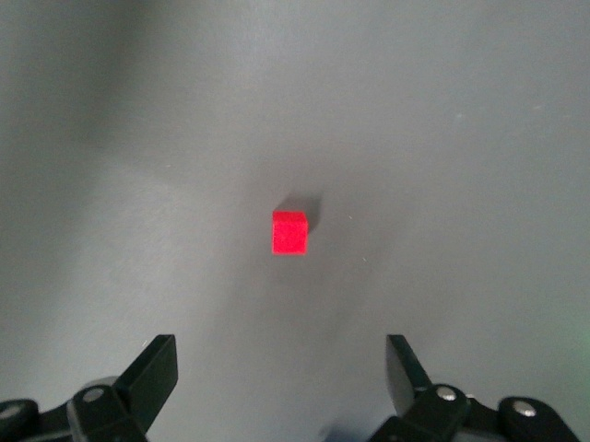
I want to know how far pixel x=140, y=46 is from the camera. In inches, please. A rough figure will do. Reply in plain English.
13 inches from the camera.
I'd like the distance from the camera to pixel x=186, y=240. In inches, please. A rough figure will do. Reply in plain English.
The camera is 15 inches from pixel x=186, y=240.
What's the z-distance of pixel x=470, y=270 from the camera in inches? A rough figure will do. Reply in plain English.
16 inches or so.
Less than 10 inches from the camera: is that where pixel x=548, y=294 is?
Nope
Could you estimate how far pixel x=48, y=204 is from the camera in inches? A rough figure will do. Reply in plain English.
Somewhere near 14 inches.
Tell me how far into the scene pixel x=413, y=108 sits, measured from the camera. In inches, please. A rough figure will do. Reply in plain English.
About 14 inches.
